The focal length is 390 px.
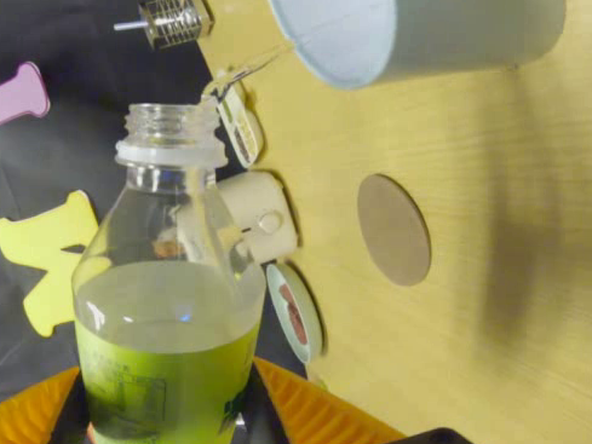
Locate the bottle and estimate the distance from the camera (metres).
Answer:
(166,332), 0.096 metres

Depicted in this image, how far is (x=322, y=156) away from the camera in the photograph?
0.391 m

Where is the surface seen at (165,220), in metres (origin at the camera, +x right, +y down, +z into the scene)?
(-0.036, 0.000, 0.103)

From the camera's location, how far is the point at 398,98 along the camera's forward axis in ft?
0.748

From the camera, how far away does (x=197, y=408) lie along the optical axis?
10.5 cm

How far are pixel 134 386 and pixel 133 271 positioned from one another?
4.0 cm

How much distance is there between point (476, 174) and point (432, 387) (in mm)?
214

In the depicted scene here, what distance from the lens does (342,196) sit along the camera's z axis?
381mm

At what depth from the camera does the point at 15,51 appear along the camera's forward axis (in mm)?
660

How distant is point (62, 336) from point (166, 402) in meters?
0.862

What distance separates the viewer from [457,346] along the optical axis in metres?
0.245

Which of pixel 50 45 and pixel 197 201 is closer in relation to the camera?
pixel 197 201

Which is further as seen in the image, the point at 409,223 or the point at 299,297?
the point at 299,297

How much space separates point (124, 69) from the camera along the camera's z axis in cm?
72.6

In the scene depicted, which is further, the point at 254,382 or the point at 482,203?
the point at 482,203

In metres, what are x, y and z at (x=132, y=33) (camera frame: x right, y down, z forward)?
(-0.332, -0.488, 0.717)

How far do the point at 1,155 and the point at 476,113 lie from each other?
918mm

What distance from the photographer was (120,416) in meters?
0.101
